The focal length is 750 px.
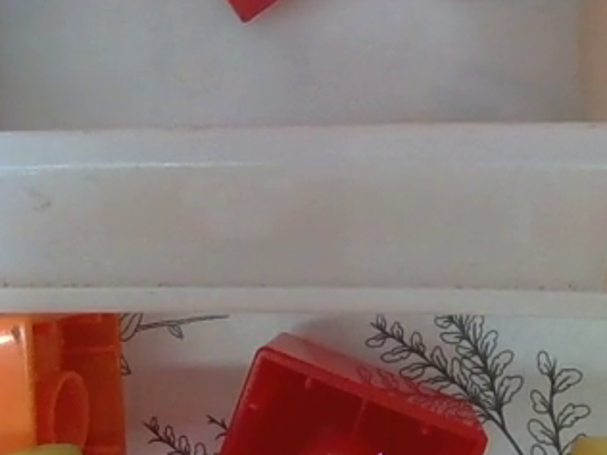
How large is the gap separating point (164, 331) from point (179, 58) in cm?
4.5

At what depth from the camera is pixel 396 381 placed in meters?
0.113

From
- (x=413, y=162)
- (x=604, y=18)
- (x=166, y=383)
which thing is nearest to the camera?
(x=413, y=162)

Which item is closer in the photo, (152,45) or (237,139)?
(237,139)

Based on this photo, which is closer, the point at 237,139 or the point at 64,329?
the point at 237,139

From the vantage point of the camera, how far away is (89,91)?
0.127m

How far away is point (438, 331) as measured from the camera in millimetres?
120

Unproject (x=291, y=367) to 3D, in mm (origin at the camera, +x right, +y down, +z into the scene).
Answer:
(-2, 18, 100)

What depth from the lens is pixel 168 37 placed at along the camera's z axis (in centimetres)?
12.5

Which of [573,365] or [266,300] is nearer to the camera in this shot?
[266,300]

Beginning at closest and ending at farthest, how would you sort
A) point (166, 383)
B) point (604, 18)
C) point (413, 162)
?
point (413, 162) < point (604, 18) < point (166, 383)

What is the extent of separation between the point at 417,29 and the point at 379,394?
0.059m

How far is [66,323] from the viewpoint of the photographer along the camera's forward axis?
107 mm

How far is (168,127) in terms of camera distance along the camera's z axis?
0.125 metres

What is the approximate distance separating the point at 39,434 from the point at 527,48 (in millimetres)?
91

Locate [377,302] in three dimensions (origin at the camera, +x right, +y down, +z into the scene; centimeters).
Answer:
(0.9, 0.9, 8.7)

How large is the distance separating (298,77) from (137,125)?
2.8cm

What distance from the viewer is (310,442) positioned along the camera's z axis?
101 mm

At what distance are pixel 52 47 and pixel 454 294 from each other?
0.083 meters

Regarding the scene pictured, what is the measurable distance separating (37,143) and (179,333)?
52mm

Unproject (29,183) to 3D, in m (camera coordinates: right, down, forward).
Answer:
(-0.030, -0.005, 0.082)

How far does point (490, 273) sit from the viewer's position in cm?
8.3

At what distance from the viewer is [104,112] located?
0.127m
